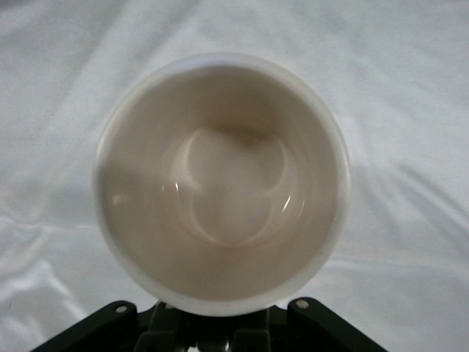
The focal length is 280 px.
Question: Does the white mug measure wider than 4 centimetres across? Reply YES or NO.
Answer: YES

Question: Depth check: which is nearer the camera, the cloth or the white mug? Tell me briefly.
Answer: The white mug is nearer the lens.

